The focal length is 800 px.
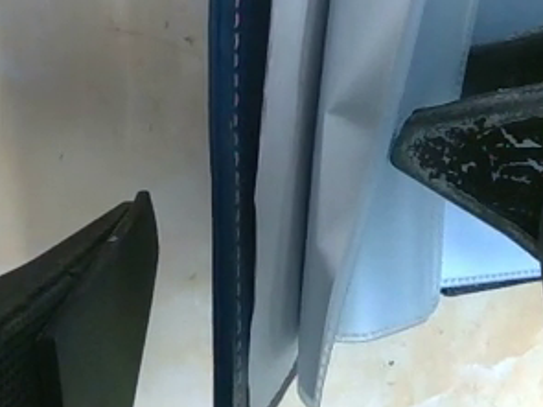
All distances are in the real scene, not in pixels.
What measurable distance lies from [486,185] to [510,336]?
3.52 inches

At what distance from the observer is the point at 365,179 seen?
14.3 cm

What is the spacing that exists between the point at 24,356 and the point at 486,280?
5.85 inches

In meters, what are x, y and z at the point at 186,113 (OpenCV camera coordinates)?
(-0.018, -0.020, 0.174)

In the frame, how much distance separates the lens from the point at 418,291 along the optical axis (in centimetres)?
17.7

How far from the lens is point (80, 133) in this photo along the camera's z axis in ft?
0.55

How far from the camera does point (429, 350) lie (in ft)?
0.70

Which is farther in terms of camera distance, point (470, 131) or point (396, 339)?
point (396, 339)

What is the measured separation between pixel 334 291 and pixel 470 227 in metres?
0.06

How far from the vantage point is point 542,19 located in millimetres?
191

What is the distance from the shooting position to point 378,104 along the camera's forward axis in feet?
0.46

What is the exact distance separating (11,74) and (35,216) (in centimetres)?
2.9

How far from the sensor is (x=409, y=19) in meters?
0.14

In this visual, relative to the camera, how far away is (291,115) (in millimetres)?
140

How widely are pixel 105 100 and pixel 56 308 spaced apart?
0.246 ft

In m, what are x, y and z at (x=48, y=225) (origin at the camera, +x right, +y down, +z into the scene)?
(-0.045, 0.004, 0.171)

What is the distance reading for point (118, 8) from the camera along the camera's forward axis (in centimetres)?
16.3

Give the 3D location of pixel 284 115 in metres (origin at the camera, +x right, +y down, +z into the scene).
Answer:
(0.002, -0.015, 0.138)
